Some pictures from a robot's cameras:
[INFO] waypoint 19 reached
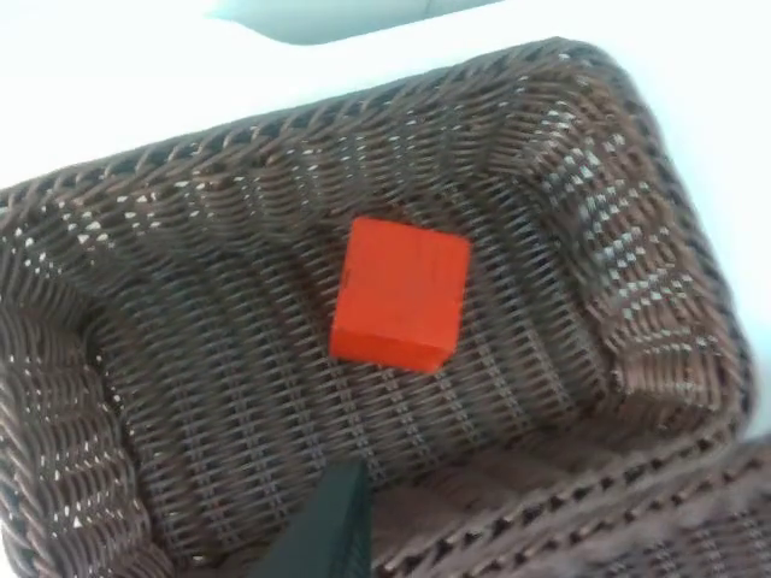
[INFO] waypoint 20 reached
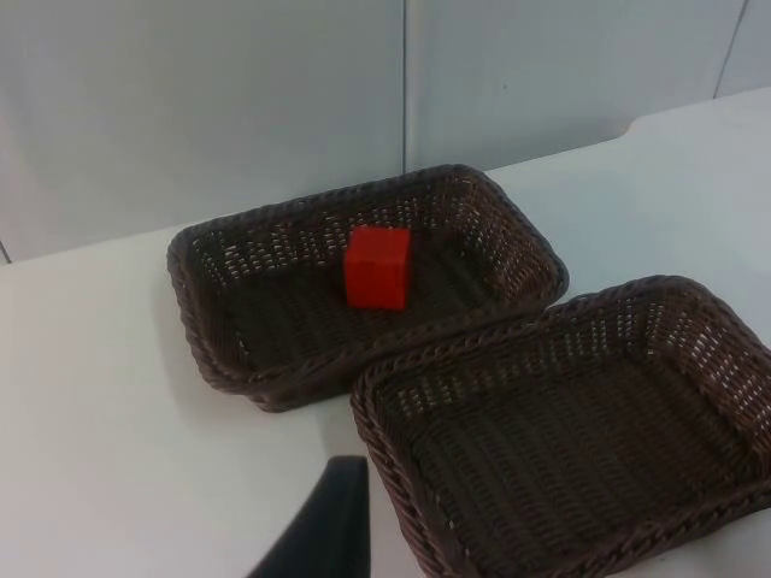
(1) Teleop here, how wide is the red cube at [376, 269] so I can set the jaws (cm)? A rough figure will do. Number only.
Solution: 5
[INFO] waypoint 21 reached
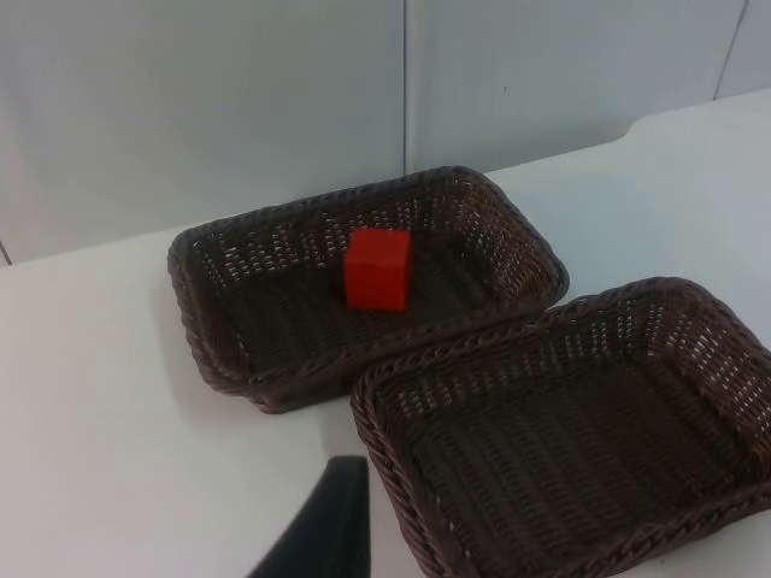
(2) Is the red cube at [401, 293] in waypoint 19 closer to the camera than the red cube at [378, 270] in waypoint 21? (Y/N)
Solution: Y.
